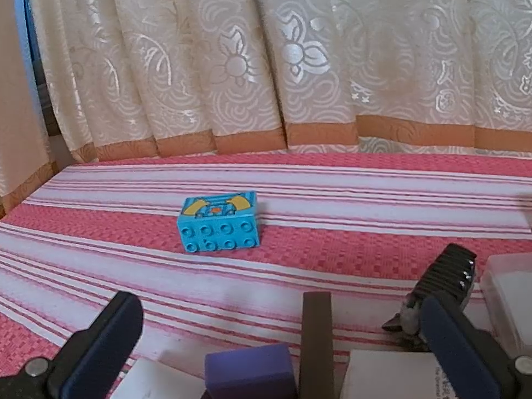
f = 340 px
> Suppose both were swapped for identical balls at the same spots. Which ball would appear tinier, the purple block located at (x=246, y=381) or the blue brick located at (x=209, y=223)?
the blue brick
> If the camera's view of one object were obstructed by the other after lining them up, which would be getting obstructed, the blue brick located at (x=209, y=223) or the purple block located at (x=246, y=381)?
the blue brick
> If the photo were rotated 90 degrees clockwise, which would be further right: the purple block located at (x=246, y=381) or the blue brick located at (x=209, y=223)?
the blue brick
